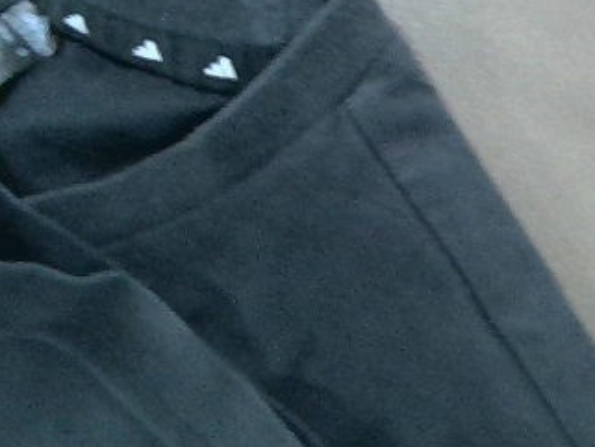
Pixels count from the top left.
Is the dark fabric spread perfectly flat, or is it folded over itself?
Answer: It is loosely folded, with layers overlapping.
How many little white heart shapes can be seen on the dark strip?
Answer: There are three white heart shapes visible.
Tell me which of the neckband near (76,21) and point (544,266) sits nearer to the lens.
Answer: point (544,266)
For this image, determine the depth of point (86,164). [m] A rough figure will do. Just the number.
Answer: 0.20
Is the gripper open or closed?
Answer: Can't tell from this view.
